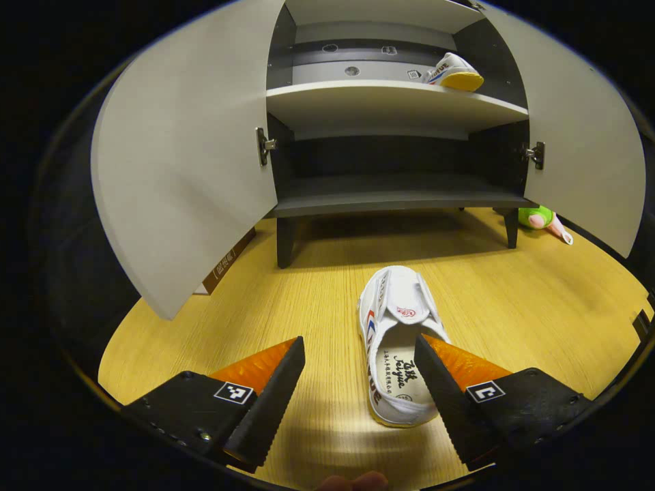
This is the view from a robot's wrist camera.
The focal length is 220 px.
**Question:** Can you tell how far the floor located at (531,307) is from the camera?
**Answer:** 19 cm

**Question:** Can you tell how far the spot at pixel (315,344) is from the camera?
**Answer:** 23 cm

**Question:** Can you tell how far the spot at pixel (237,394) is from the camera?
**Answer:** 7 cm

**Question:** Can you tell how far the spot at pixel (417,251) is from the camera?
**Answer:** 36 cm

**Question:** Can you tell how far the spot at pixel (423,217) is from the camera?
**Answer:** 50 cm

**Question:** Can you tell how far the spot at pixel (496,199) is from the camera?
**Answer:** 28 cm

